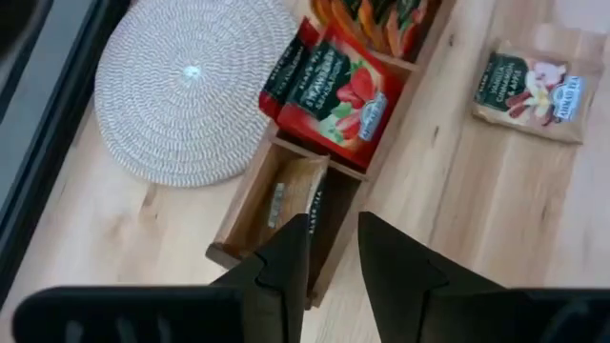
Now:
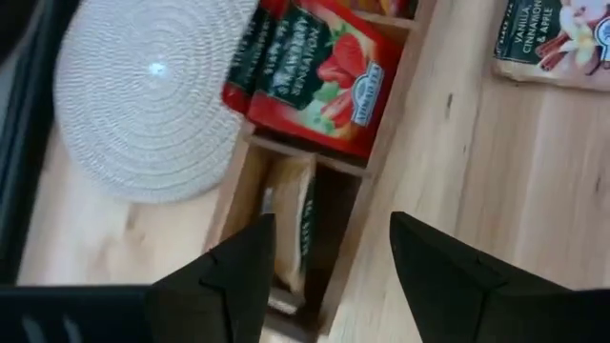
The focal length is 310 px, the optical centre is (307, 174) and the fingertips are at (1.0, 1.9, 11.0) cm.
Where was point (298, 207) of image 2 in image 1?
[308, 199]
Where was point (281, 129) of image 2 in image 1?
[303, 133]
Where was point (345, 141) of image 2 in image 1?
[350, 151]
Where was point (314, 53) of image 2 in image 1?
[336, 79]
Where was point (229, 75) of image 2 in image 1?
[265, 86]
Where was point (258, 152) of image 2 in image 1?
[277, 151]
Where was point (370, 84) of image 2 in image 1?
[375, 108]
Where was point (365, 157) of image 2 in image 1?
[365, 166]
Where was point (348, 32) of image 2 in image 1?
[363, 66]
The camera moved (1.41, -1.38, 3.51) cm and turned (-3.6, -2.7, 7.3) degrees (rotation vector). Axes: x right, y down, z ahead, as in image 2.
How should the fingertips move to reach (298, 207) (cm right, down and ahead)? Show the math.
Same point in image 1: (308, 199)
Lens distortion: small
Without the rotation = (308, 199) rotated by (3.6, 2.7, -7.3) degrees = (324, 178)
Parallax in y = 178 − 207 = -29 px
Pixels from centre = 178 − 174 = 4 px
Depth = (focal length × move down − pixels from centre × move ahead) / parallax = (310 × (-1.38) − 4 × 3.51) / (-29) = (-427.8 − 14.04) / (-29) = -441.84 / (-29) = 15.2 cm
Right of the camera = (x − centre x) × depth / focal length = (298 − 307) × 15.2 / 310 = -0.4 cm
Down from the camera = (y − centre y) × depth / focal length = (207 − 174) × 15.2 / 310 = 1.6 cm
From the fingertips = (right, down, depth) − fingertips = (-0.4, 1.6, 15.2) − (1.0, 1.9, 11.0) = (-1.4, -0.3, 4.2) cm
Between the fingers? no
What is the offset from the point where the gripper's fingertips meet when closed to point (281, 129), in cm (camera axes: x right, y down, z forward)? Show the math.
Same point in image 1: (303, 133)
Lens distortion: small
Without the rotation = (303, 133) rotated by (3.6, 2.7, -7.3) degrees = (311, 113)
Parallax in x = 311 − 281 = 30 px
Pixels from centre = 311 − 307 = 4 px
Depth = (focal length × move right − pixels from centre × move ahead) / parallax = (310 × 1.41 − 4 × 3.51) / 30 = (437.1 − 14.04) / 30 = 423.06 / 30 = 14.1 cm
Right of the camera = (x − centre x) × depth / focal length = (281 − 307) × 14.1 / 310 = -1.2 cm
Down from the camera = (y − centre y) × depth / focal length = (129 − 174) × 14.1 / 310 = -2.0 cm
From the fingertips = (right, down, depth) − fingertips = (-1.2, -2.0, 14.1) − (1.0, 1.9, 11.0) = (-2.2, -3.9, 3.1) cm
Between the fingers? no
